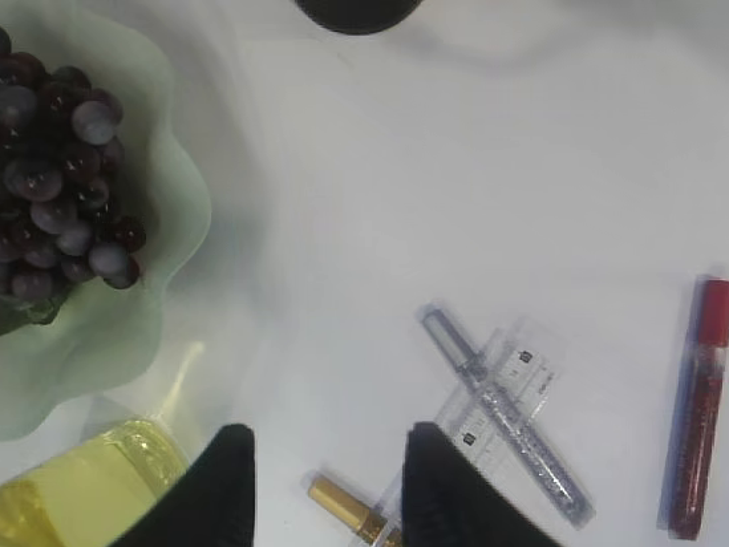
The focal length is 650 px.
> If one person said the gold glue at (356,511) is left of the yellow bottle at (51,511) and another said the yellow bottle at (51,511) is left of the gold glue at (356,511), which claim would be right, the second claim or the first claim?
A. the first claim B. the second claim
B. the second claim
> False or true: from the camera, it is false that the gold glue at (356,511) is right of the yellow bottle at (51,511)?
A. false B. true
A. false
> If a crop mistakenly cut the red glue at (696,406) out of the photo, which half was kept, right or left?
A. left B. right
A. left
